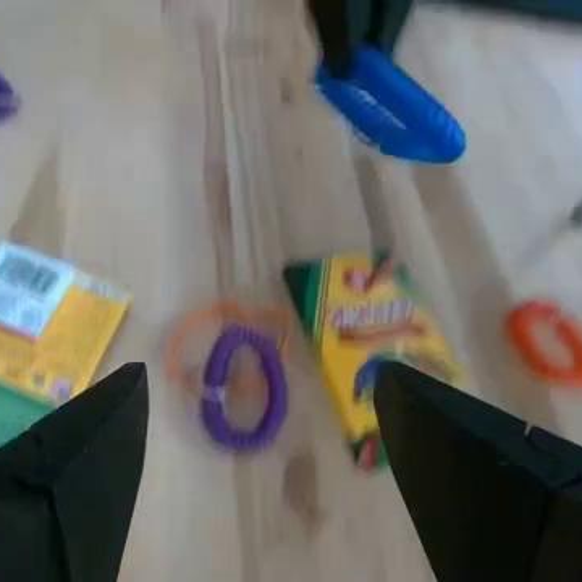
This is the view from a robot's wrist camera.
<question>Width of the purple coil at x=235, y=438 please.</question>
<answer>Width-wise, the purple coil at x=235, y=438 comes in at 0.039 meters.</answer>
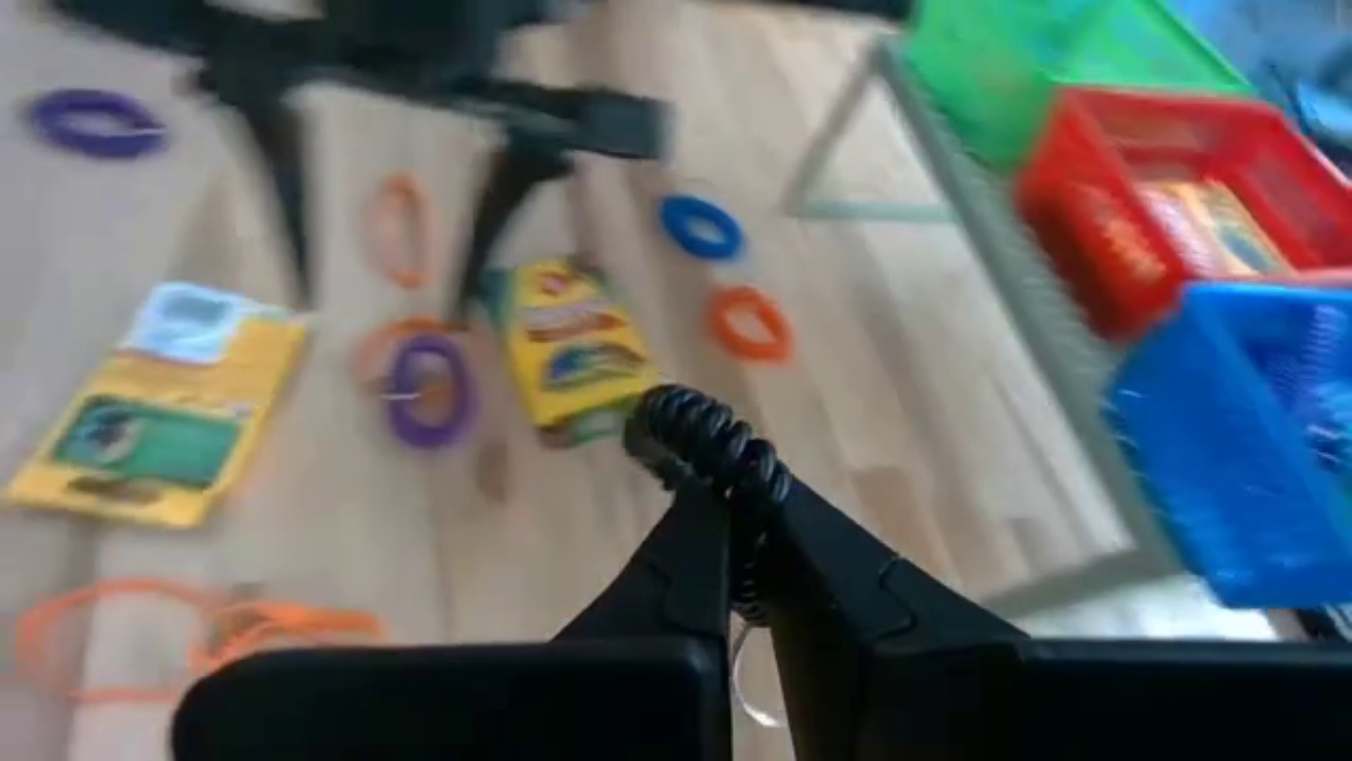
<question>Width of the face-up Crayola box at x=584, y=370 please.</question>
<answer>Width-wise, the face-up Crayola box at x=584, y=370 comes in at 0.072 meters.</answer>
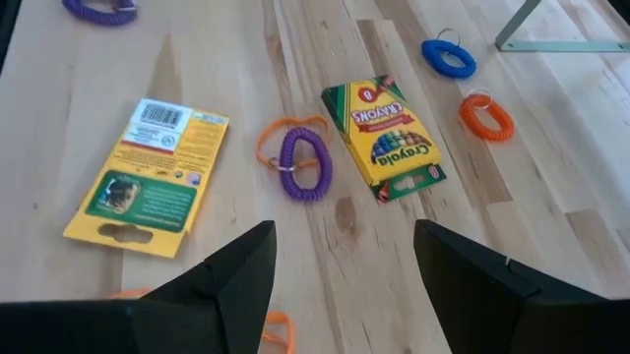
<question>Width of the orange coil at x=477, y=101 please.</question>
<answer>Width-wise, the orange coil at x=477, y=101 comes in at 0.054 meters.</answer>
